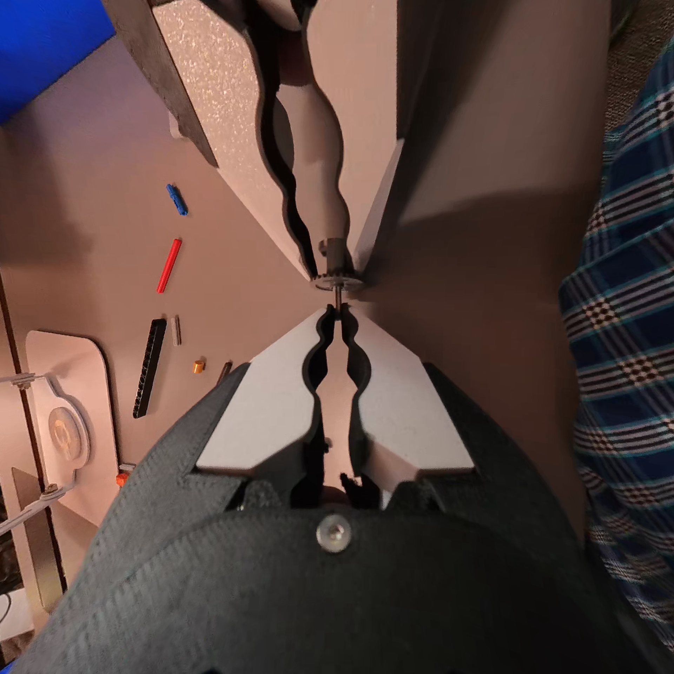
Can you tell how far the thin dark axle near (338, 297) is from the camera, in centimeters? 14.2 cm
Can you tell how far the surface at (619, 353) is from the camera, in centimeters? 8.7 cm
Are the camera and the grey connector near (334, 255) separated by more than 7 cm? yes
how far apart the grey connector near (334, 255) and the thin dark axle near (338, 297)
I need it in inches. 0.8 in
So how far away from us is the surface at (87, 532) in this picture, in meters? 0.354 m
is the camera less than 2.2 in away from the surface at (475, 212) no
